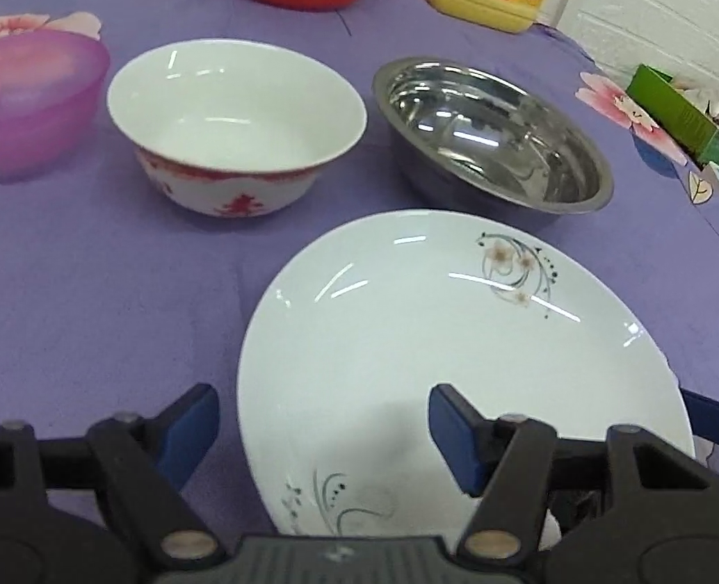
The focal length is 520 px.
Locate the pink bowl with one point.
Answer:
(14, 104)

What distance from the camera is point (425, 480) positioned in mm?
155

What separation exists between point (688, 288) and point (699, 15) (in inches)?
29.64

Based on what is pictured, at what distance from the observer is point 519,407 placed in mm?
180

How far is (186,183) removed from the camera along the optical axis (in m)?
0.18

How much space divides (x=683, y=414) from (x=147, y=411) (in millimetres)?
190

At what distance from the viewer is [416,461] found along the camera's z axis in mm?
159

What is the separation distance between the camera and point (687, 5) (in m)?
0.67

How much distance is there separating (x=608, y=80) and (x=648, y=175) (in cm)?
22.0

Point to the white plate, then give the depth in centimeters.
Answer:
[438,334], 18.9 centimeters

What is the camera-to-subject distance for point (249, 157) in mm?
242

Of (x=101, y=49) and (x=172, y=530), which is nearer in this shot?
(x=172, y=530)

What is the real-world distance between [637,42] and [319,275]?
0.85 metres

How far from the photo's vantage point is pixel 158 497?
0.07 m

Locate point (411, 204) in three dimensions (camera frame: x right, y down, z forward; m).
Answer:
(0.027, -0.046, 0.269)

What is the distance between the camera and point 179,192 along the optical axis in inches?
7.60

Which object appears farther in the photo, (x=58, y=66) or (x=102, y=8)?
(x=102, y=8)

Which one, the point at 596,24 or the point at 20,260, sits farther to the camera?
the point at 596,24

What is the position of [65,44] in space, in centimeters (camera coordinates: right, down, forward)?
(-16.0, -13.3, 22.4)
